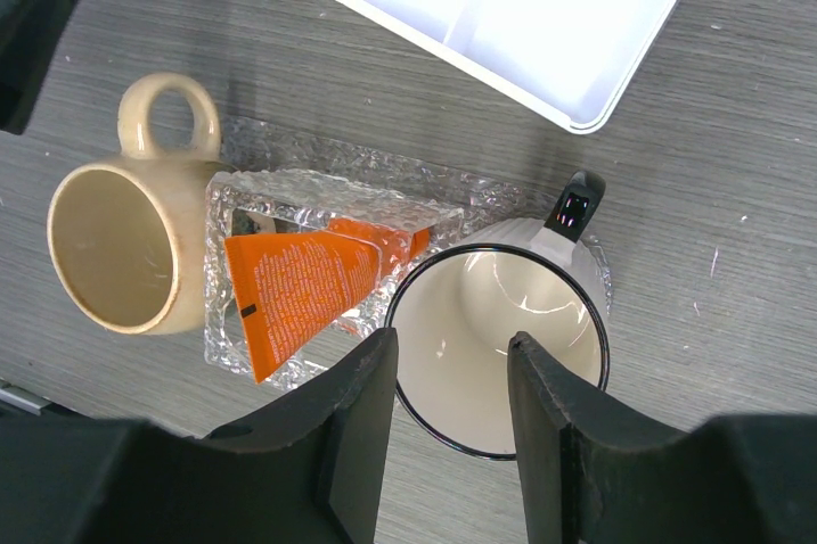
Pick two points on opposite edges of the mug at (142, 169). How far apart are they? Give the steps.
Actual size ~ 13.2 cm
Edge pixels: (114, 330), (160, 72)
Size in pixels = sqrt((160 - 114)**2 + (330 - 72)**2) = 262 px
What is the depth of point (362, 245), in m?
0.206
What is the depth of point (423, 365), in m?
0.216
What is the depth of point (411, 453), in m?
0.334
